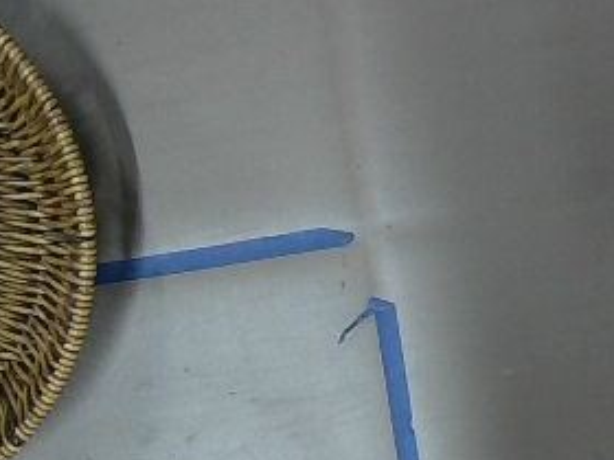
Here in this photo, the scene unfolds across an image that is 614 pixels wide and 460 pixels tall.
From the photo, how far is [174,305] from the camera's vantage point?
18.68 inches

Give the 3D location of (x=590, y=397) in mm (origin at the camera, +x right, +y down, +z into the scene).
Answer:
(130, 77, 450)

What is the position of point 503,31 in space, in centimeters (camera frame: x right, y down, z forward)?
(8.7, -8.8, 44.8)

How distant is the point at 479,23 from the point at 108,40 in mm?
165

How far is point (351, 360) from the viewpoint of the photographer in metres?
0.47

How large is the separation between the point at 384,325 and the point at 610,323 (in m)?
0.10

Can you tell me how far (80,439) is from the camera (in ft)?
1.59

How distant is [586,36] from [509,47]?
3.4 cm

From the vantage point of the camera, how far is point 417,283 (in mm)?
459

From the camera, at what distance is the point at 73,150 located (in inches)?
17.28

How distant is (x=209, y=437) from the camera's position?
47.6 cm

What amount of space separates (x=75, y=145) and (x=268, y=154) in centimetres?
8.8

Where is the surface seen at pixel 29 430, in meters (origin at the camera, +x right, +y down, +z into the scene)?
(-0.119, 0.087, 0.450)

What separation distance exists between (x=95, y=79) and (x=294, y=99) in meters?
0.09

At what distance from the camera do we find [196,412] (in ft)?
1.56

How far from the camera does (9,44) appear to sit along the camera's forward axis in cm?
43.8

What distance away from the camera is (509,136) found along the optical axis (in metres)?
0.45

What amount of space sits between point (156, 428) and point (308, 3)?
0.677 ft
